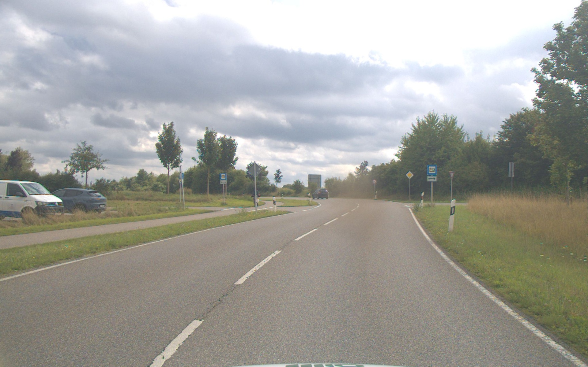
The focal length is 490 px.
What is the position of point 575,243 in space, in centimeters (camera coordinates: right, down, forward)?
(701, 153, 1253)

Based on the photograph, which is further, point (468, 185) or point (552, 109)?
point (468, 185)

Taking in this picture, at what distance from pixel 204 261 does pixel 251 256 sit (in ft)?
3.78

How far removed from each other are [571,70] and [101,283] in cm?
1553

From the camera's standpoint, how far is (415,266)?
9214 millimetres

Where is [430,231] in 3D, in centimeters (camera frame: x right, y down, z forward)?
(429, 160, 1617)

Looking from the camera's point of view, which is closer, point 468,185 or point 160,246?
point 160,246

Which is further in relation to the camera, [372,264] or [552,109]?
[552,109]

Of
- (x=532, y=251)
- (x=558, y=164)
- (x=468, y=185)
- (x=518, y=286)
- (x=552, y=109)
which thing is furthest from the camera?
(x=468, y=185)

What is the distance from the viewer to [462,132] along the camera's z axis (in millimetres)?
56003

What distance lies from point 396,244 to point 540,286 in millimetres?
5337

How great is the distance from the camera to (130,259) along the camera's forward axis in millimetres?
9903

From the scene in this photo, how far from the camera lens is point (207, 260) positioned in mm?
9834

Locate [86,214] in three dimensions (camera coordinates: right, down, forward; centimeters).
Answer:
(-1121, 171, 2616)

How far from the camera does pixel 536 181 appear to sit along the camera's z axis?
150 feet

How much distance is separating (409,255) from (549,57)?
1057 cm

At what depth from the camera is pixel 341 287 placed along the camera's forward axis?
733 centimetres

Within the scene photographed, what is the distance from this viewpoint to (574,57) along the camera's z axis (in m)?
15.3

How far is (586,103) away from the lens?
15288 mm

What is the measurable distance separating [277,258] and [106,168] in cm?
4367

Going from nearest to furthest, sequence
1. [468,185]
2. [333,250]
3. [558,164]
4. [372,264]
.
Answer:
1. [372,264]
2. [333,250]
3. [558,164]
4. [468,185]

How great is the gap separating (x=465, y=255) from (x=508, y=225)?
30.5 ft

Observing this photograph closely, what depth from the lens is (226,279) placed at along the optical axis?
7873mm
